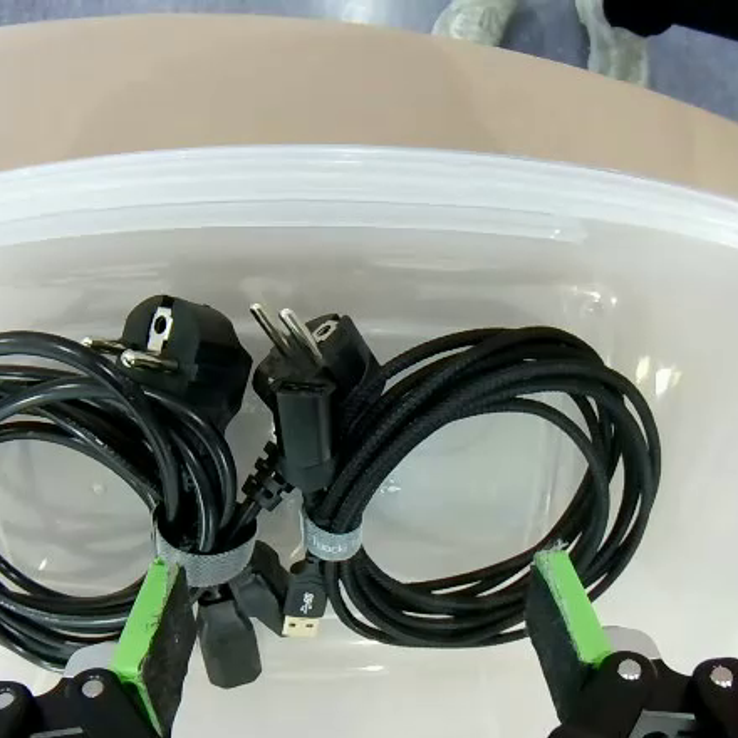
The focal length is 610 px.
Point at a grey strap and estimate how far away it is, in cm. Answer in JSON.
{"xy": [326, 545], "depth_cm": 17.7}
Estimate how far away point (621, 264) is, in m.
0.211
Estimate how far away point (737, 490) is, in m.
0.254
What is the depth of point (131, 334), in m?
0.173
